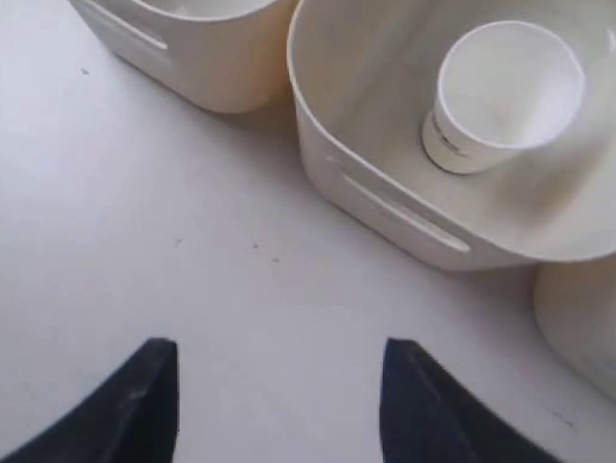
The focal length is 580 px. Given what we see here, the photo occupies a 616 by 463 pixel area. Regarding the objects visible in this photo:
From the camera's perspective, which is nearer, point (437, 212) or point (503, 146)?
point (437, 212)

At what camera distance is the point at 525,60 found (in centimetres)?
33.6

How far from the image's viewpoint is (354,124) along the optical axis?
39.7cm

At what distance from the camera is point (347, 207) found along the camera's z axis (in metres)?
0.365

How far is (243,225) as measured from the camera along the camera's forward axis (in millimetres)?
382

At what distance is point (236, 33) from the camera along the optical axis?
0.256m

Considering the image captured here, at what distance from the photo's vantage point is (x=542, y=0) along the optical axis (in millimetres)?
416

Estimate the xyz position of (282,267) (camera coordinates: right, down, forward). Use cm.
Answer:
(-1.7, 2.3, 37.8)

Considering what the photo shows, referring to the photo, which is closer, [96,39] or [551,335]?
[551,335]

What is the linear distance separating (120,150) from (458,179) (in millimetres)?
226

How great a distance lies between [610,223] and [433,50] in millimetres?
184

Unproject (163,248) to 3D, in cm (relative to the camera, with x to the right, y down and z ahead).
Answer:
(-9.4, 1.1, 37.8)

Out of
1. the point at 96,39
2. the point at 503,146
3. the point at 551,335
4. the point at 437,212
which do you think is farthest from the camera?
the point at 96,39

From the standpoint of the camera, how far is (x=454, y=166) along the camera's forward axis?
375 millimetres

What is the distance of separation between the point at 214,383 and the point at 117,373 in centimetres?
27.6

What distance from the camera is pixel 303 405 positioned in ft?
1.192

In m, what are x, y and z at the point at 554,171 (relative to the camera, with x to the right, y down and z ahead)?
(0.161, -0.039, 0.392)

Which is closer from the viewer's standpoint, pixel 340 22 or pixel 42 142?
pixel 340 22

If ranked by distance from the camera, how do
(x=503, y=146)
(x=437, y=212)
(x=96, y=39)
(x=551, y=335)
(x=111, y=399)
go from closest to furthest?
(x=111, y=399) → (x=437, y=212) → (x=503, y=146) → (x=551, y=335) → (x=96, y=39)

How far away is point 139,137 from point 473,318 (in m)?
0.248

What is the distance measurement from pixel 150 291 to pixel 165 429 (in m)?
0.275

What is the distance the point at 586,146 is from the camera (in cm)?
39.0

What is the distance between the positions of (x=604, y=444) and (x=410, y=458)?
323mm
